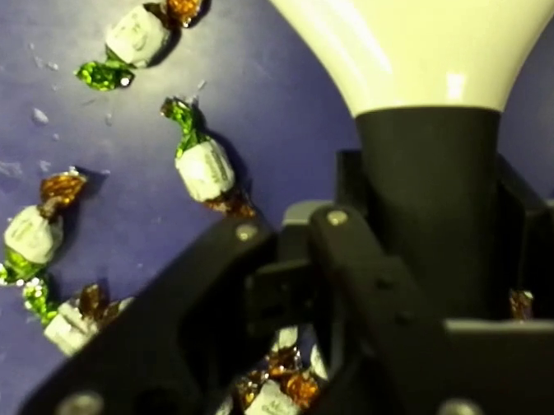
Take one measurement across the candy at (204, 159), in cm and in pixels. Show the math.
Actual span ≈ 2.0 cm
Opposite edges: (179, 173), (224, 150)
Apparent span = √((224 − 179)² + (173 − 150)²) = 51 px
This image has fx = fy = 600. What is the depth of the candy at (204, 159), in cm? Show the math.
Distance = focal length × actual span ÷ apparent span = 600 × 2.0 ÷ 51 = 23.5 cm
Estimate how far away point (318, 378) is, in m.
0.261
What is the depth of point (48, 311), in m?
0.264
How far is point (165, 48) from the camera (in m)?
0.256
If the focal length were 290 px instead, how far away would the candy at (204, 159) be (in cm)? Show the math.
Distance = focal length × actual span ÷ apparent span = 290 × 2.0 ÷ 51 = 11.4 cm
